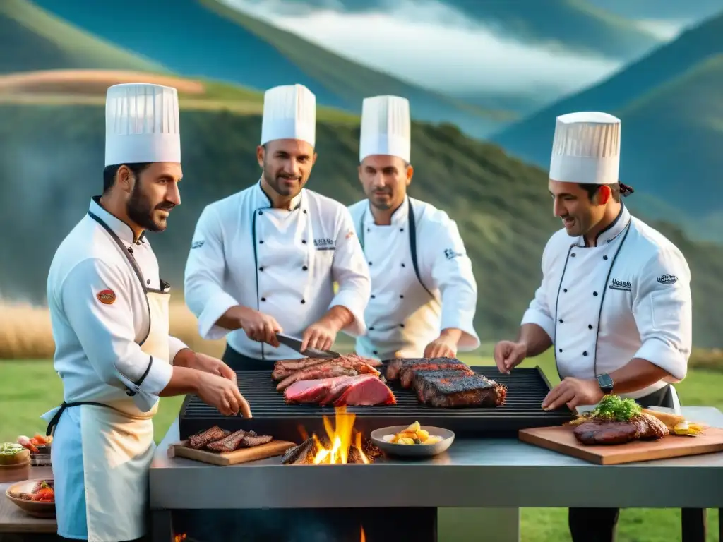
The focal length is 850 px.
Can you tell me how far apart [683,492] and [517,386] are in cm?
102

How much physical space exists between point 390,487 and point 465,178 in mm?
11341

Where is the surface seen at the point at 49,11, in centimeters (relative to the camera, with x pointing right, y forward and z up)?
(-488, 1336, 407)

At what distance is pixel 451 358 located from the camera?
13.1 feet

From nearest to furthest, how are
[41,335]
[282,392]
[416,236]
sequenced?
[282,392] → [416,236] → [41,335]

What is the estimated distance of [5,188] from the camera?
12633 mm

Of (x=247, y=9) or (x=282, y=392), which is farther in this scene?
(x=247, y=9)

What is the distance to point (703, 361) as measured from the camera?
39.9ft

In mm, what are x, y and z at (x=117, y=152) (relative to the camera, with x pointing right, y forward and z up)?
(-872, 3047, 425)

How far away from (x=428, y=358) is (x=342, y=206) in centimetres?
110

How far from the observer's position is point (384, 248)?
202 inches

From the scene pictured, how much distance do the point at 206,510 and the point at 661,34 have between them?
12.1m

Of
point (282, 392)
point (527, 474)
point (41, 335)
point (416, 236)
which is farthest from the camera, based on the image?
point (41, 335)

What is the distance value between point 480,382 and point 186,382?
117cm

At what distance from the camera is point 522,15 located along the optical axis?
43.5 feet

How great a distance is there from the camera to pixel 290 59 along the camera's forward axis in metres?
13.7

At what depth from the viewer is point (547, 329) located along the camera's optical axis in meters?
4.15

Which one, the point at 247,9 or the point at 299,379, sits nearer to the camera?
the point at 299,379

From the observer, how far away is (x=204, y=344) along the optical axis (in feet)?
40.0

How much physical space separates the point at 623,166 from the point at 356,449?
1142 cm

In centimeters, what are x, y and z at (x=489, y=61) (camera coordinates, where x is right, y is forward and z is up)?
(200, 1330, 327)

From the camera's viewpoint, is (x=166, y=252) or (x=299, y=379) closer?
(x=299, y=379)

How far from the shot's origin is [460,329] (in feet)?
15.5
